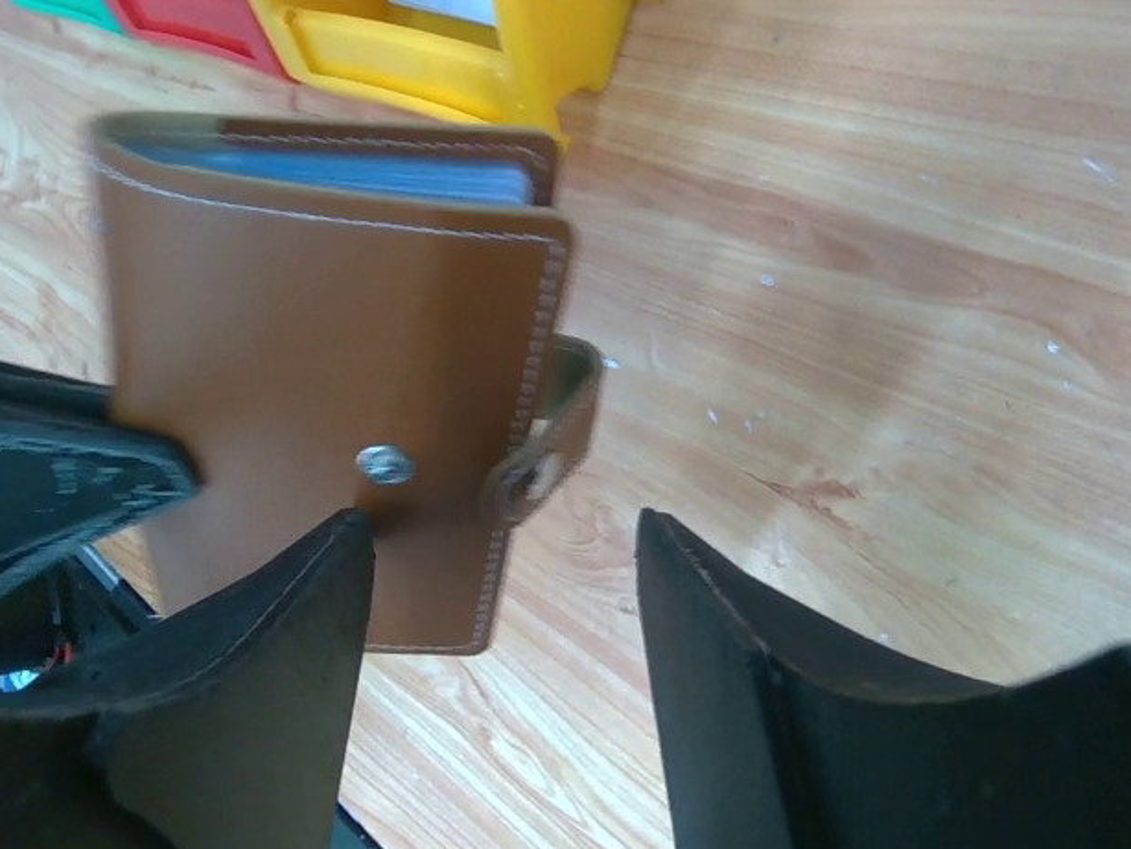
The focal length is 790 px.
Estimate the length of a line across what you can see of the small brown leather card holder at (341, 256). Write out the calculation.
Actual span ≈ 8.7 cm
Edge pixels: (114, 375), (598, 395)
Apparent span = √((598 − 114)² + (395 − 375)²) = 484 px
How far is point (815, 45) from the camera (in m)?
0.207
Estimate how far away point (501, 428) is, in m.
0.137
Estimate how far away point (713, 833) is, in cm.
9.3
